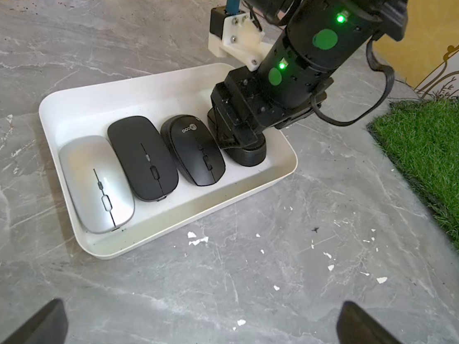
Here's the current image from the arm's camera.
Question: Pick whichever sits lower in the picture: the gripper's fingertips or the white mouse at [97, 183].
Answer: the gripper's fingertips

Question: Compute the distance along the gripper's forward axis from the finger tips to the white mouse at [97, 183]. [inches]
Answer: 7.2

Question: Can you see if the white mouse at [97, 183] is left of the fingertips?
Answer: yes

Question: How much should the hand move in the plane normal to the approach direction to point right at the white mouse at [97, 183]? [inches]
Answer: left 4.0; down 2.4

